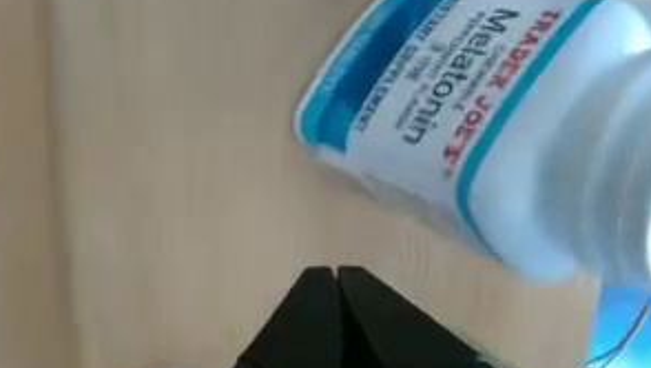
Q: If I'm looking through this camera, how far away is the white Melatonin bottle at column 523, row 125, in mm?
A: 124
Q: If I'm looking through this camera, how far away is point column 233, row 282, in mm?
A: 170
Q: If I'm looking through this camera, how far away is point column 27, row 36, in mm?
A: 261
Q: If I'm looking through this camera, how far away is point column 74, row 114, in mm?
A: 134
